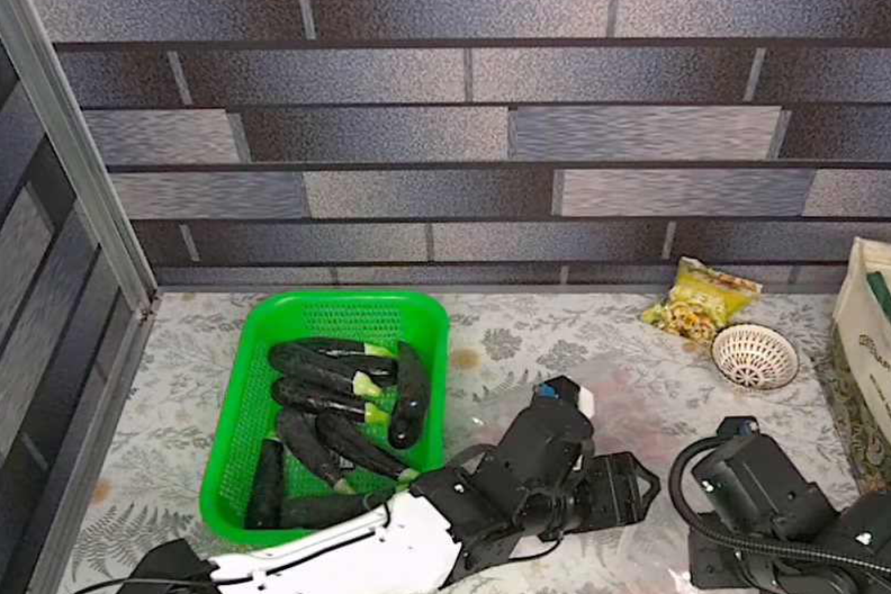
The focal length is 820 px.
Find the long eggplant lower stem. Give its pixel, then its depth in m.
(309, 398), 1.056 m
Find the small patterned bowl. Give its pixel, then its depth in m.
(752, 353), 1.133 m
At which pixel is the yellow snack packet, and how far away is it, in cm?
(701, 300), 116.2 cm
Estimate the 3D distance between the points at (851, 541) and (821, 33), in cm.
69.3
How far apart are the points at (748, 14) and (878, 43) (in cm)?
16.6
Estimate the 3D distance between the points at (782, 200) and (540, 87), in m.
0.40
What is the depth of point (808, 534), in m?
0.58
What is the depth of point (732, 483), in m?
0.60
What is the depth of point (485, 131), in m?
1.08
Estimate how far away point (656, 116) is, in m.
1.06
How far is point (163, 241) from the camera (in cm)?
120.3
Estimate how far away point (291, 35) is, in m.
0.96
